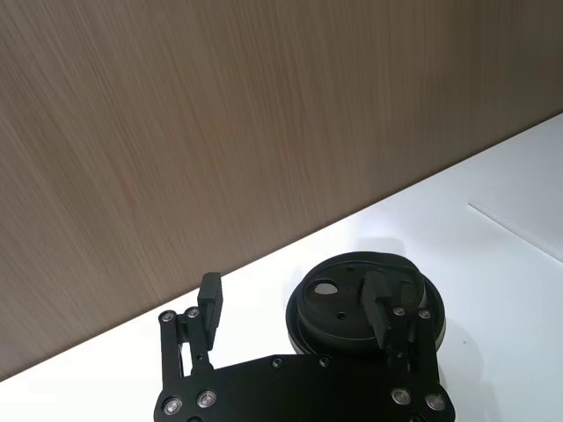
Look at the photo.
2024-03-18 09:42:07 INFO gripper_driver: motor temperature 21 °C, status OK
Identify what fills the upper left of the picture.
It is a brown panel with a wood-grain pattern.
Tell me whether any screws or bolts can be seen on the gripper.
Yes, several silver screws can be seen on the gripper.
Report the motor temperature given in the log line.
21 °C
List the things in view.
A black two-fingered gripper, a round black lid-like object, a white surface, a thin white strip and a brown wood-grain panel are in view.
Which is nearer to us in this shot, the surface at 44,134 or the black lid at 339,312?
The black lid at 339,312, I think.
Between the surface at 326,316 and the surface at 220,170, what's closest to the camera?
The surface at 326,316 is nearer the lens.
Say how far the surface at 361,46 is from the black lid at 339,312. Answer in millimetres.
325 mm or so.
